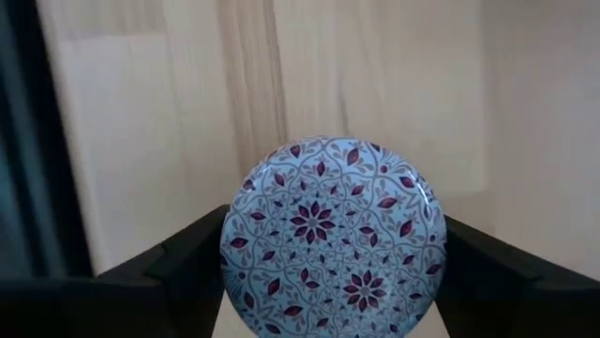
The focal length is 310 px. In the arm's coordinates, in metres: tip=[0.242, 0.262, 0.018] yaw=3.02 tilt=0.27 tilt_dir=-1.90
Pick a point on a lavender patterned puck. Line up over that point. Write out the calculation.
Lavender patterned puck: pixel (334, 234)
Going straight down, the gripper lands at: (328, 219)
Gap right in the image ≈ -0.002 m
Gap up in the image ≈ 0.003 m
Image right, in the arm's axes = (cos(yaw), sin(yaw)) = (cos(3.02), sin(3.02)) = (-0.993, 0.121)
Image up, in the arm's axes = (-sin(yaw), cos(yaw)) = (-0.121, -0.993)
Move = gap right × image right + gap up × image up = -0.002 × (-0.993, 0.121) + 0.003 × (-0.121, -0.993) = (0.002, -0.003) m
Target = tip + move = (0.242, 0.262) + (0.002, -0.003) = (0.244, 0.259) m
Length of the move = √(0.002² + (-0.003)²) = 0.004 m
Lined up before moving (within 0.02 m)? 0.004 < 0.02, so yes
